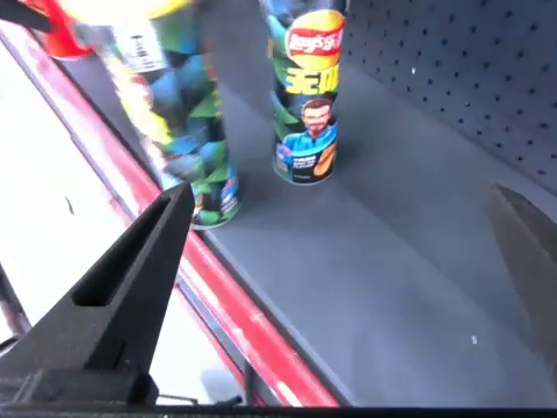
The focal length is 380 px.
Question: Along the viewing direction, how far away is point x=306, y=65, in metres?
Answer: 0.256

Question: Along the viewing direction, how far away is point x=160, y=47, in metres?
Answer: 0.195

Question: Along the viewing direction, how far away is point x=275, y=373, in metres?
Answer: 0.302

